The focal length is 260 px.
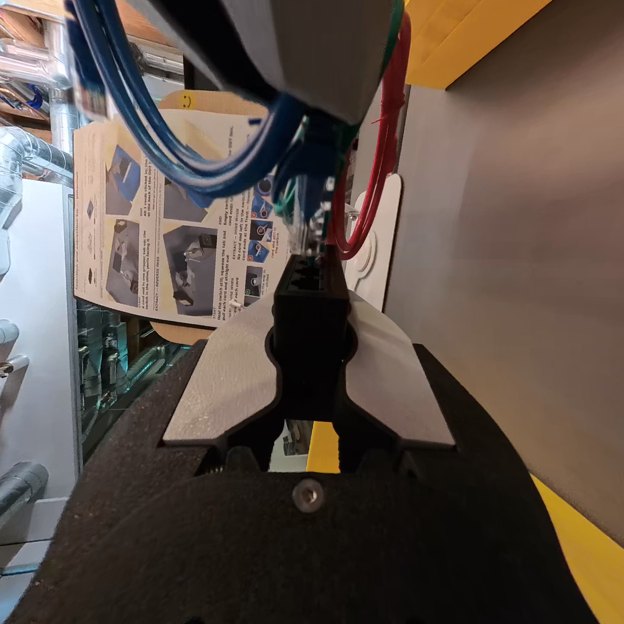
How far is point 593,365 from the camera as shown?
156 millimetres

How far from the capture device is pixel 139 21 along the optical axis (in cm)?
206.3

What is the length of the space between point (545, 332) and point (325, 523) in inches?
8.33

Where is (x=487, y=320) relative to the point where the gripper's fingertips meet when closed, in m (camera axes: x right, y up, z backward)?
(0.153, -0.016, -0.082)

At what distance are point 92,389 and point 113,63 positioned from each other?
419.4 cm

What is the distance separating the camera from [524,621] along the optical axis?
37 mm

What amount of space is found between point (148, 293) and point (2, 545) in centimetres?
390.3

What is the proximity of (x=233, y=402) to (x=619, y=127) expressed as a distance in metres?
0.254

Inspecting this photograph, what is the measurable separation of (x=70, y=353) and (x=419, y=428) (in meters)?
3.211

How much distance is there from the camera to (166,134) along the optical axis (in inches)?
3.59

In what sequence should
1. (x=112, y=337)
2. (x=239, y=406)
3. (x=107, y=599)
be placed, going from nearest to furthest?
(x=107, y=599)
(x=239, y=406)
(x=112, y=337)

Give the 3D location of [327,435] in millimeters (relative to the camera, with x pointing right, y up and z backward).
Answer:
(20, -159, -337)

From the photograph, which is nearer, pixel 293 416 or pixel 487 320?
pixel 293 416

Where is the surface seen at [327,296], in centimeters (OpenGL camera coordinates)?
(0.5, 0.5, -8.2)

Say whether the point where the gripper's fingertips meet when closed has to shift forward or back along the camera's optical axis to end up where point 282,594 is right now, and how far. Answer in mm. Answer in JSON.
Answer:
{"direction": "back", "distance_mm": 105}

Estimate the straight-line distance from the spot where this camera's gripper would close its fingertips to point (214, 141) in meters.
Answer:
0.319

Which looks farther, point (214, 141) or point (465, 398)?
point (214, 141)

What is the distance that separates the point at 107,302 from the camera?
423mm

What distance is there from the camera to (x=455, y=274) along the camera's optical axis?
264 mm

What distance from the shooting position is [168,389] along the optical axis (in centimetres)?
7.4

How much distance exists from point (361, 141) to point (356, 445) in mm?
588

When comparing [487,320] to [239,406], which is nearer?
[239,406]

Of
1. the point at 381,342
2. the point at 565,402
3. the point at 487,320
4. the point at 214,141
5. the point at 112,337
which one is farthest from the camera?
the point at 112,337

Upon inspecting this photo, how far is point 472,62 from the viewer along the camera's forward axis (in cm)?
25.1

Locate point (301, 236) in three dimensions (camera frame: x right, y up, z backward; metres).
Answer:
(-0.003, 0.022, -0.076)

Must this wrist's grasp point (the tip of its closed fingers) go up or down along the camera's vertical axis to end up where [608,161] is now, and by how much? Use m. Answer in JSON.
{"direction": "up", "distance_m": 0.082}

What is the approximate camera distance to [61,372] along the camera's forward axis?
237.4 cm
